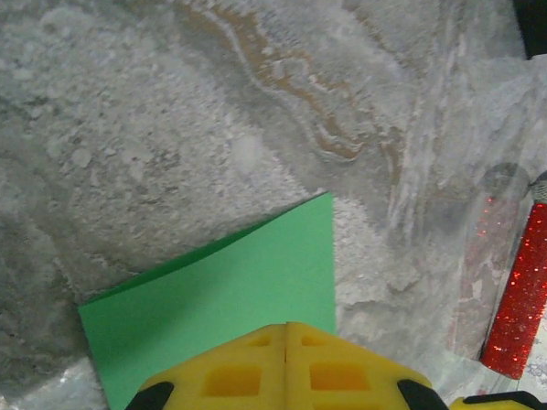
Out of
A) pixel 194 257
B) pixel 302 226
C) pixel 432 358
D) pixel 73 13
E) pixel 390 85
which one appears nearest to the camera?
pixel 73 13

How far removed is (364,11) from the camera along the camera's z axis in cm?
14.1

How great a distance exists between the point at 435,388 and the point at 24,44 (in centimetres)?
34.6

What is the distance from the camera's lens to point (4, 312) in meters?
0.07

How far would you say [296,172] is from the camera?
130 mm

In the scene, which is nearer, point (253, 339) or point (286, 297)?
point (253, 339)

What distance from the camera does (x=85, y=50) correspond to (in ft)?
0.25

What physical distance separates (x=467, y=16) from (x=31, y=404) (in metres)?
0.26

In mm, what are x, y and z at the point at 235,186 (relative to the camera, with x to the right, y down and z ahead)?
(-12, -6, 112)

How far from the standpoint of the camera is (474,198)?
0.900ft

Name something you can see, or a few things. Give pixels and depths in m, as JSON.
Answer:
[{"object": "red glitter stick", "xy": [527, 300], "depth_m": 0.368}]

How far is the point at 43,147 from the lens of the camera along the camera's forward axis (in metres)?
0.07

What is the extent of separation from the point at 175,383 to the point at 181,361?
0.163 ft

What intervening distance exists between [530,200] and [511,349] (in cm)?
17.3

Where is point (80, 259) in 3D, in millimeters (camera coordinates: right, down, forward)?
(-45, 13, 84)

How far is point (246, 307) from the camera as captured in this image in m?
0.12

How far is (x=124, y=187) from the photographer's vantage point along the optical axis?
8.8 cm

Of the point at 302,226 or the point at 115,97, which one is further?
the point at 302,226
